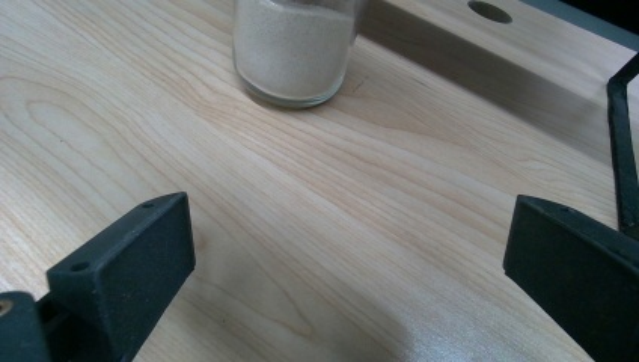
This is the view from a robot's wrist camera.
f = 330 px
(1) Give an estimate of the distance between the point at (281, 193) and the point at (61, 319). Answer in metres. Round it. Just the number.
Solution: 0.11
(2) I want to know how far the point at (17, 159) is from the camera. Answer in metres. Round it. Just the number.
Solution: 0.14
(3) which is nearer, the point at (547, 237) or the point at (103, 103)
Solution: point at (547, 237)
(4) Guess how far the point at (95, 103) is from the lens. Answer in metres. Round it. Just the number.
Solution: 0.17
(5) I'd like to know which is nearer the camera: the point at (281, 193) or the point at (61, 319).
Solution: point at (61, 319)
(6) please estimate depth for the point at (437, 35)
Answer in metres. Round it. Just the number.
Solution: 0.31
